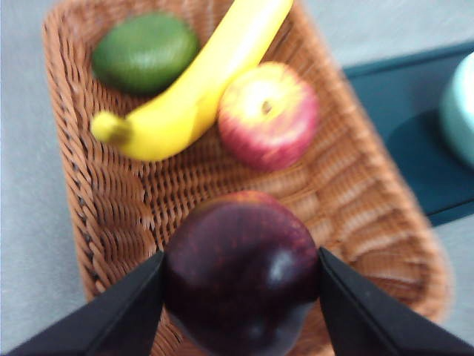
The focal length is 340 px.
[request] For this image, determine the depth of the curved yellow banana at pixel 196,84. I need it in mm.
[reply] Approx. 237 mm.
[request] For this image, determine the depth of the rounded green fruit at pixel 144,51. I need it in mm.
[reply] Approx. 240 mm.
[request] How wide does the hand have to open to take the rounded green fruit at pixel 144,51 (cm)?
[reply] Approx. 7.2 cm.
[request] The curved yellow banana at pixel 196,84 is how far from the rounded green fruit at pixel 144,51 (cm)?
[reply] Approx. 4.5 cm.
